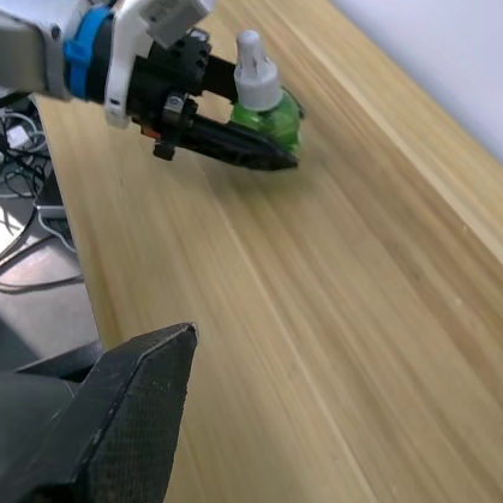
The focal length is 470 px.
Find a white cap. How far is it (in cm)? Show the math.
Location: (257, 82)
Opposite edges: (235, 74), (276, 66)
Size in the image = sqrt((276 - 235)^2 + (74 - 66)^2) = 42 px
Actual size ≈ 2.8 cm
Depth = focal length * actual size / size in the image = 470 * 2.8 / 42 = 31.3 cm
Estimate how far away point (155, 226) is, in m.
0.333
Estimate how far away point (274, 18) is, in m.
0.476
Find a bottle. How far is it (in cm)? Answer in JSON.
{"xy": [265, 107], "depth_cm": 31.6}
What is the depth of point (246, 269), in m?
0.308
